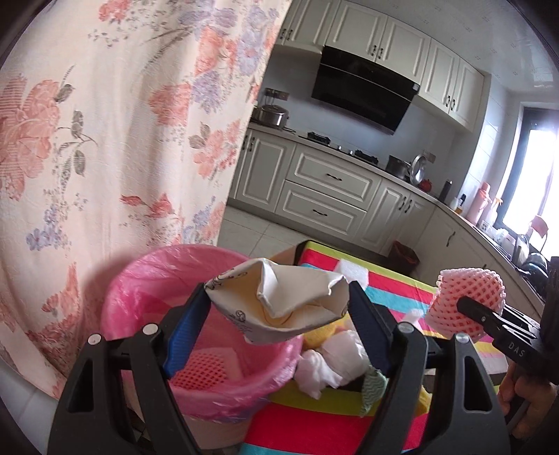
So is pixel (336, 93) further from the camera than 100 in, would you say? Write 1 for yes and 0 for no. 0
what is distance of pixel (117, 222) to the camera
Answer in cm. approx. 24.8 cm
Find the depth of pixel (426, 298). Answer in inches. approx. 19.7 in
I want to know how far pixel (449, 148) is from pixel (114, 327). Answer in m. approx. 2.745 m
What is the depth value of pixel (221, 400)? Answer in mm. approx. 140 mm
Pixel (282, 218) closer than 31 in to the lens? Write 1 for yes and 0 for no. 0
